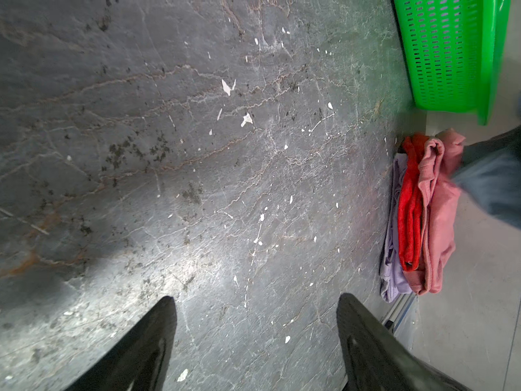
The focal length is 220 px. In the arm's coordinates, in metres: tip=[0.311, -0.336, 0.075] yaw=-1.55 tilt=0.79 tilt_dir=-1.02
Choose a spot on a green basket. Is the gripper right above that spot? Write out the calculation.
Green basket: pixel (452, 31)
Going straight down, the gripper lands at: (191, 264)
Gap right in the picture ≈ 0.321 m
Gap up in the picture ≈ 0.214 m
Picture right, in the arm's axes = (cos(yaw), sin(yaw)) = (cos(-1.55), sin(-1.55)) = (0.021, -1.000)
Picture up, in the arm's axes = (-sin(yaw), cos(yaw)) = (1.000, 0.021)
Move = gap right × picture right + gap up × picture up = 0.321 × (0.021, -1.000) + 0.214 × (1.000, 0.021) = (0.221, -0.317) m
Target = tip + move = (0.311, -0.336) + (0.221, -0.317) = (0.532, -0.653) m
Distance to move = √(0.221² + (-0.317)²) = 0.386 m
Lined up (within 0.02 m)? 0.386 ≥ 0.02, so no
